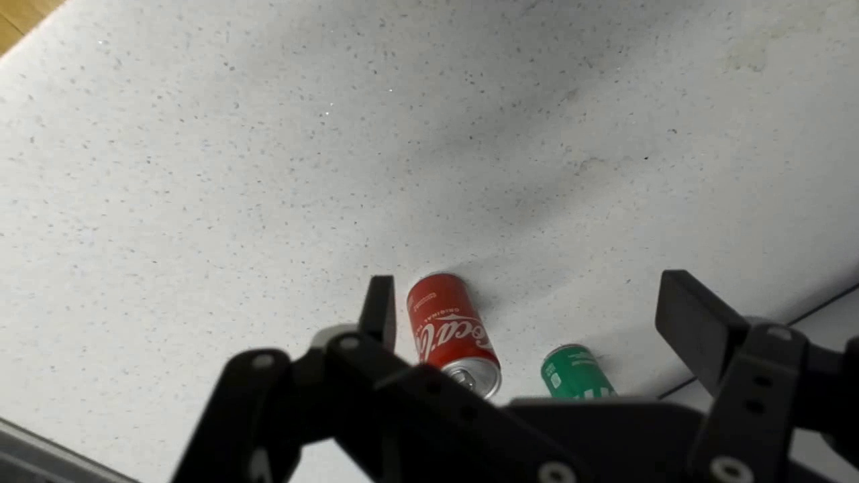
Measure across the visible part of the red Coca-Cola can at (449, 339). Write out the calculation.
Actual size: about 5.3 cm
Endpoints: (418, 353), (483, 326)
Size in pixels = sqrt((483 - 418)^2 + (353 - 326)^2) = 70 px
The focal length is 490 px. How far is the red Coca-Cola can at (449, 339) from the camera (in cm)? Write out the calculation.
Depth = focal length * actual size / size in pixels = 490 * 5.3 / 70 = 37.1 cm
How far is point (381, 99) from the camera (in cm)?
33.8
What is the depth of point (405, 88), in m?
0.338
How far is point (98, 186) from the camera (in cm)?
33.1
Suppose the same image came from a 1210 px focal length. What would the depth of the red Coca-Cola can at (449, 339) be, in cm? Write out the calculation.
Depth = focal length * actual size / size in pixels = 1210 * 5.3 / 70 = 91.6 cm
